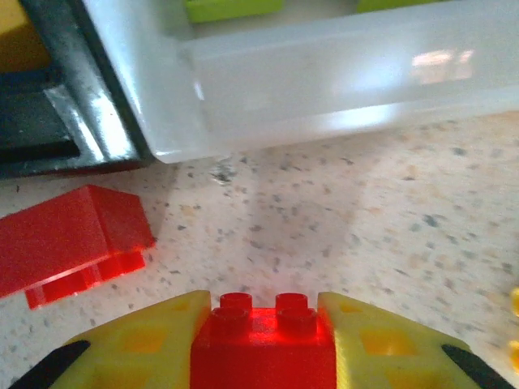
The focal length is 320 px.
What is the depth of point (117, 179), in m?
0.111
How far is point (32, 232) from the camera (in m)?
0.078
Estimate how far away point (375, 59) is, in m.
0.070
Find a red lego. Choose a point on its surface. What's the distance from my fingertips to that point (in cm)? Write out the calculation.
Where the fingertips would meet: at (263, 309), depth ≈ 9.3 cm
Red lego: at (82, 238), depth ≈ 7.8 cm
Forward = object depth − fingertip depth = 7.8 − 9.3 = -1.5 cm
Right of the fingertips ≈ -4.5 cm
Down from the fingertips ≈ -2.3 cm
Distance = √(forward² + right² + down²) = √((-1.5)² + (-4.5)² + (-2.3)²) = 5.3 cm
